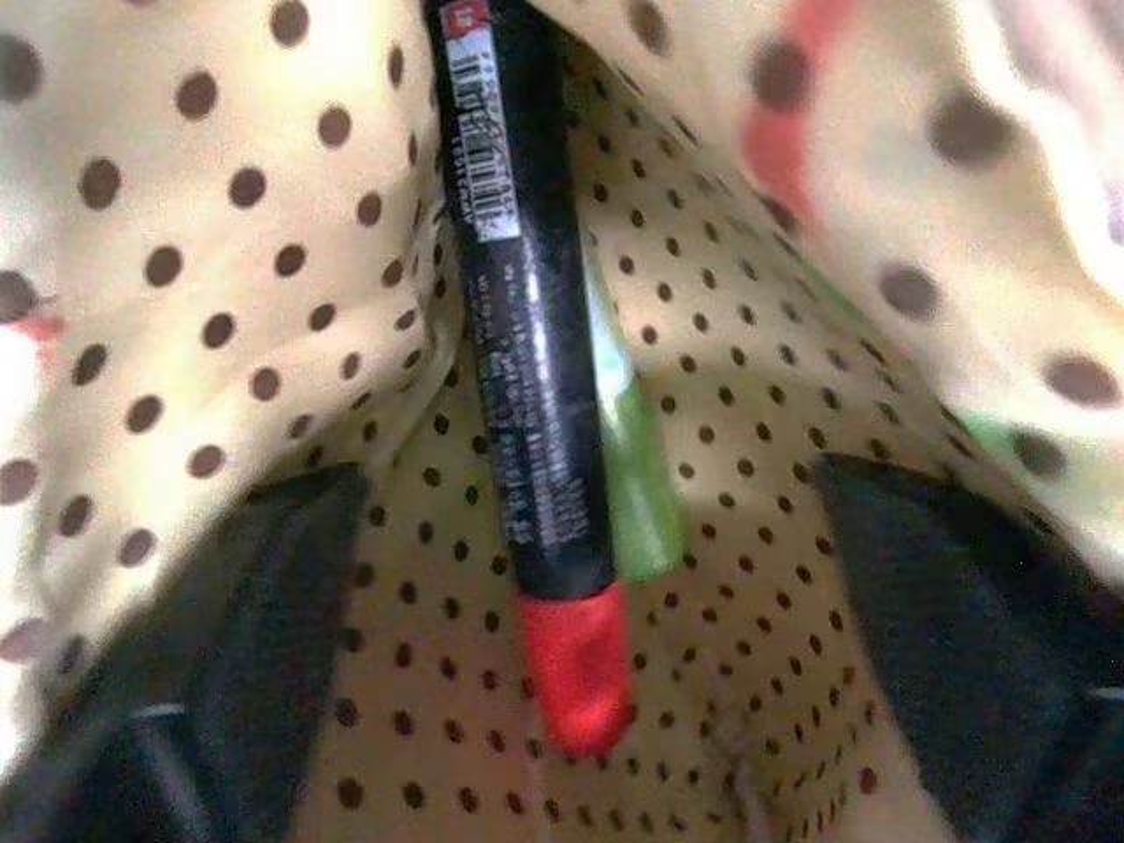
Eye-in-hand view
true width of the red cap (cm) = 1.7
